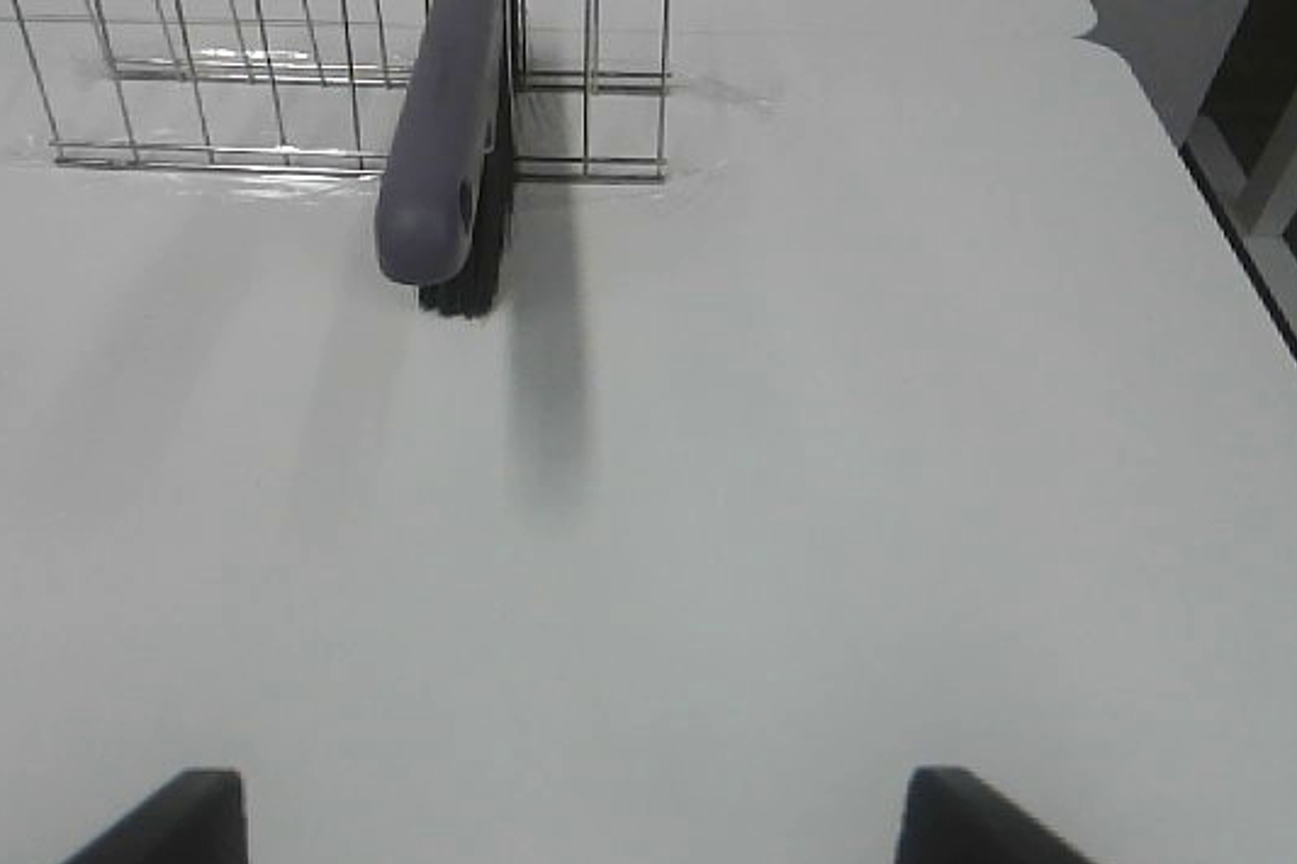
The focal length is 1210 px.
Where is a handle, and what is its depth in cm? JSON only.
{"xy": [444, 132], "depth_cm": 38.7}
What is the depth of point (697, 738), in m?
0.397
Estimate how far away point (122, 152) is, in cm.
61.0
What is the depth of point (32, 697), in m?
0.406
